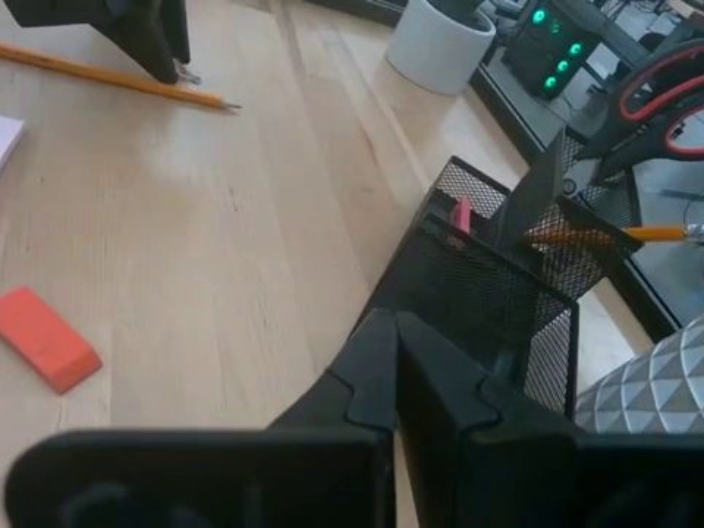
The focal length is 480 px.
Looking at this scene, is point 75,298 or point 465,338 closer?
point 75,298

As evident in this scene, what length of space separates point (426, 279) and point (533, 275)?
62mm

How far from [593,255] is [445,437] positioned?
0.232 metres

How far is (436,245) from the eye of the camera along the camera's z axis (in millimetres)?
283

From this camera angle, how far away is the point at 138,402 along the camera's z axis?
0.649ft

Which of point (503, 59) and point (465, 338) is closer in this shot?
point (465, 338)

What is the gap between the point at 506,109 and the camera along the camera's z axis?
1.729 ft

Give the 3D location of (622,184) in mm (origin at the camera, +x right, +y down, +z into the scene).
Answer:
(177, -52, 310)

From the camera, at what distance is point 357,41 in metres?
0.526

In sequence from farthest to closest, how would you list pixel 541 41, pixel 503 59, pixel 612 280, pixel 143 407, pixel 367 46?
pixel 503 59 > pixel 541 41 > pixel 367 46 > pixel 612 280 > pixel 143 407

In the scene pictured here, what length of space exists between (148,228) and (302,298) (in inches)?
3.63

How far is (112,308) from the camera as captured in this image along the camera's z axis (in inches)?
8.64

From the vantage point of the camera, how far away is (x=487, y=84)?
0.552 metres

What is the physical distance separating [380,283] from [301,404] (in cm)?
22.9

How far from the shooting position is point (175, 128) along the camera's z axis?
31.8 cm

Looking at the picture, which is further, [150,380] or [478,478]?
[150,380]

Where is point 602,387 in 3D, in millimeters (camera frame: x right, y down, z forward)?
(137, 68, 259)

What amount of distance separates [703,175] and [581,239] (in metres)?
4.093

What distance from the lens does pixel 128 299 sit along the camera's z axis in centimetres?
22.6

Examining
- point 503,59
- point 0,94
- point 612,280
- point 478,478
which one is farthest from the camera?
point 503,59

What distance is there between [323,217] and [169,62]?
15.1 cm

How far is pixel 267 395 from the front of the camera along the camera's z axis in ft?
0.730

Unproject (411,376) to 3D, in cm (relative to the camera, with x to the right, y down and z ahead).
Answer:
(1.1, 2.0, 8.5)
